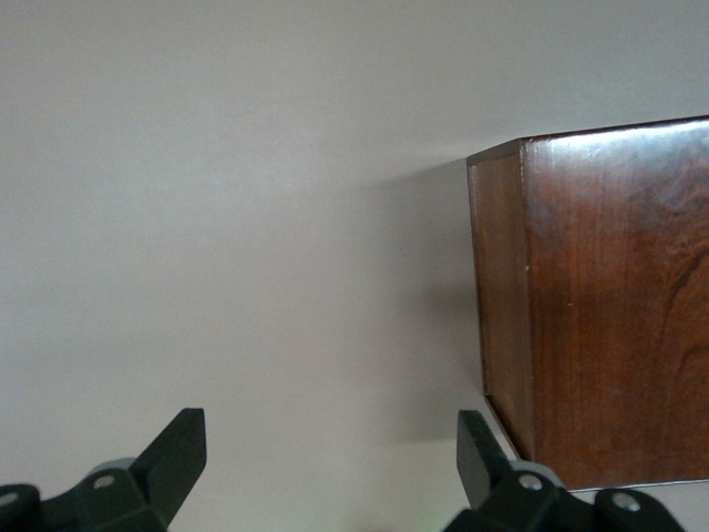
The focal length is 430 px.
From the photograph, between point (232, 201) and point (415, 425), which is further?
point (415, 425)

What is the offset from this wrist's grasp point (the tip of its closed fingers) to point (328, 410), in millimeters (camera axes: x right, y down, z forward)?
(-34, 147, 478)

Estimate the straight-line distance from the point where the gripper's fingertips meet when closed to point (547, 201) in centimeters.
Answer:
29.6

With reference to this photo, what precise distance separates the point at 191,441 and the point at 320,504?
24.30 inches

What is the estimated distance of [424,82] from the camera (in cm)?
55.6

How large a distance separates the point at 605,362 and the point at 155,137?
59.9cm

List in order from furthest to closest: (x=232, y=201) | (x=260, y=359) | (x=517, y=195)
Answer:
(x=260, y=359), (x=232, y=201), (x=517, y=195)

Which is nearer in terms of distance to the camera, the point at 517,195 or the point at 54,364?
the point at 517,195

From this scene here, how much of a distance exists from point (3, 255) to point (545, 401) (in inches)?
28.99

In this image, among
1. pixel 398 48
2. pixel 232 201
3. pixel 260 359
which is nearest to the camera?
pixel 398 48

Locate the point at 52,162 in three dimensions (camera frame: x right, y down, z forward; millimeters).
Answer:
(-424, -151, 591)

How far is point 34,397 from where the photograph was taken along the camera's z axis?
65.4cm

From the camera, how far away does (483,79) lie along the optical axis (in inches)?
21.77

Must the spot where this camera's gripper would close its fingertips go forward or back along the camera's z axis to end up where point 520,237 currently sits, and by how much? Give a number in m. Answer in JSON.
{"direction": "forward", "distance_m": 0.224}

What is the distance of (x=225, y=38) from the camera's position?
21.85 inches

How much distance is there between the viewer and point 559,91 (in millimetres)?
552

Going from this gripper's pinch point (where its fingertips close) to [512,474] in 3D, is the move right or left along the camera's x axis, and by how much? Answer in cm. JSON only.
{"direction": "right", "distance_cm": 5.1}

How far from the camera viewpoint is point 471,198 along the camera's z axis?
56.6 centimetres

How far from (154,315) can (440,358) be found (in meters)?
0.421

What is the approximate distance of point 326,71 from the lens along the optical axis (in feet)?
1.830

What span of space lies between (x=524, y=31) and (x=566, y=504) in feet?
1.937

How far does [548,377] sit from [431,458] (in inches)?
12.60

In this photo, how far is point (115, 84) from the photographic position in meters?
0.570

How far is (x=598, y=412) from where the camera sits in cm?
40.3

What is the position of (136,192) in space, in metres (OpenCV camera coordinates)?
(-0.308, -0.109, 0.594)

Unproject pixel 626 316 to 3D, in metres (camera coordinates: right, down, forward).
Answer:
(0.243, 0.041, 0.385)
